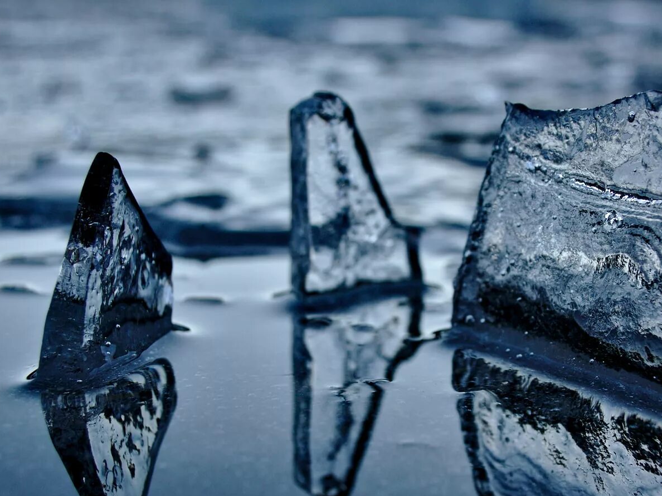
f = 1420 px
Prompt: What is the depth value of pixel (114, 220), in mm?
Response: 416

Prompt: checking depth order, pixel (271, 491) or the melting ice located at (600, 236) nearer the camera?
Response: pixel (271, 491)

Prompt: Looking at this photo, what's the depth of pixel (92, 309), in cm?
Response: 41.0

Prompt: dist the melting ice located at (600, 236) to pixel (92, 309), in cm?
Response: 15.0

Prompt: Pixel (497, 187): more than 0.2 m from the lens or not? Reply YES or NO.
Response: YES

